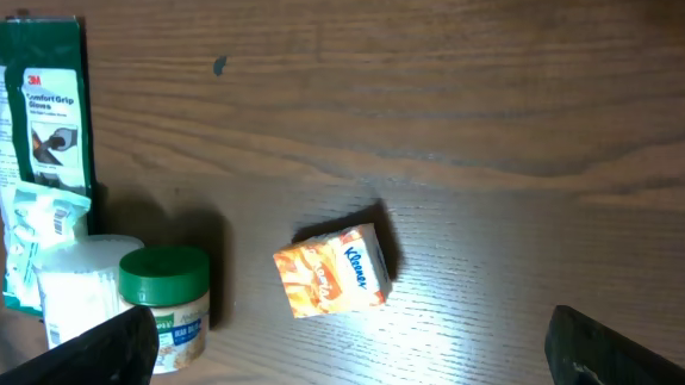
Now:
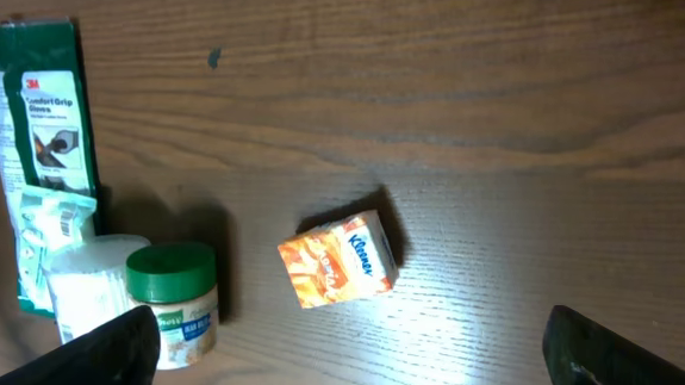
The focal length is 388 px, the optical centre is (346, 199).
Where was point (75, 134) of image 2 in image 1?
[74, 132]
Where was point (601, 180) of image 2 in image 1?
[593, 205]
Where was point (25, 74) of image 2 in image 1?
[27, 70]
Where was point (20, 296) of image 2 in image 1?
[6, 292]
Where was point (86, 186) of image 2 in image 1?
[82, 184]
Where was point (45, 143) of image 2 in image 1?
[43, 140]
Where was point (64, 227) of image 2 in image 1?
[57, 224]
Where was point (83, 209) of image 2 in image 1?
[78, 208]
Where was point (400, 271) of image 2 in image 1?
[394, 285]
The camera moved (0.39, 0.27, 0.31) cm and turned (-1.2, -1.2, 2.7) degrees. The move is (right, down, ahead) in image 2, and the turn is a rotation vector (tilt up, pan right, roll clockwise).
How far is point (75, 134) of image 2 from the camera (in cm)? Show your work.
Match in image 1: (74, 132)
Lens distortion: small
Corrected for the turn = (74, 132) rotated by (1.2, 1.2, -2.7) degrees = (82, 137)
Parallax in x = 82 − 75 = 7 px, too small to triangulate
Estimated depth ≈ 34.7 cm
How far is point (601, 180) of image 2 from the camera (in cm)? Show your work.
Match in image 1: (593, 205)
Lens distortion: small
Corrected for the turn = (593, 205) rotated by (1.2, 1.2, -2.7) degrees = (604, 185)
Parallax in y = 185 − 180 = 5 px, too small to triangulate
Estimated depth ≈ 21.9 cm
